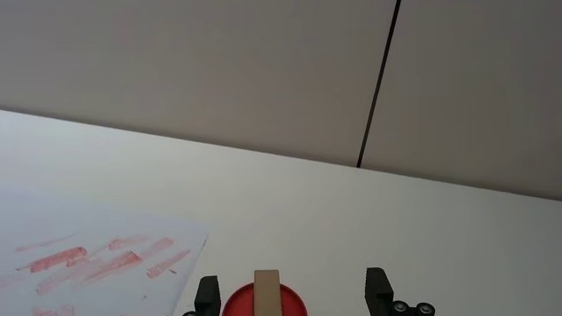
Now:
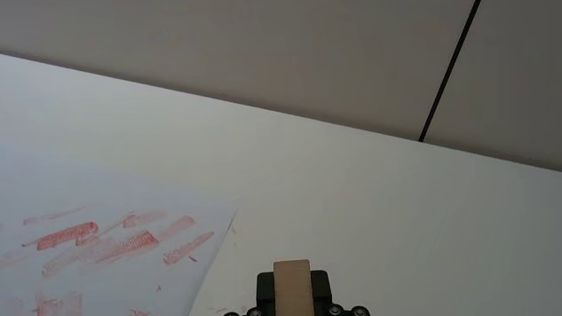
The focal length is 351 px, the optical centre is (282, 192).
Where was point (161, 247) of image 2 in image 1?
[144, 263]
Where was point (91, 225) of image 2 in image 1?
[80, 249]
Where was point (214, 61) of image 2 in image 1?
[185, 109]
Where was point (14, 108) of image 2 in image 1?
[1, 154]
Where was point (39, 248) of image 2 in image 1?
[33, 271]
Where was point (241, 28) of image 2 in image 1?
[207, 82]
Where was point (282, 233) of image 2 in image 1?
[249, 247]
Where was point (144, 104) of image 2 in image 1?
[123, 147]
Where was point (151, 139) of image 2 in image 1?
[131, 176]
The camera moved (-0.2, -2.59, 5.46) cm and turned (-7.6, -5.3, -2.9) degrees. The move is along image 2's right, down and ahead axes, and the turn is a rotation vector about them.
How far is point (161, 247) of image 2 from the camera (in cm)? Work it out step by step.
In image 1: (144, 263)
Lens distortion: small
Corrected for the turn = (144, 263) rotated by (7.6, 5.3, 2.9) degrees = (180, 208)
Disparity in y = 208 - 247 = -39 px
Pixels from centre = 208 - 192 = 16 px
Depth = (focal length * move down - pixels from centre * move ahead) / disparity = (351 * (-2.59) - 16 * 5.46) / (-39) = (-909.09 - 87.36) / (-39) = -996.45 / (-39) = 25.6 cm
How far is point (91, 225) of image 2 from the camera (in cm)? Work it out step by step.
In image 1: (80, 249)
Lens distortion: small
Corrected for the turn = (80, 249) rotated by (7.6, 5.3, 2.9) degrees = (122, 192)
Disparity in y = 192 - 225 = -33 px
Pixels from centre = 192 - 192 = 0 px
Depth = (focal length * move down - pixels from centre * move ahead) / disparity = (351 * (-2.59) - 0 * 5.46) / (-33) = (-909.09 - 0) / (-33) = -909.09 / (-33) = 27.5 cm
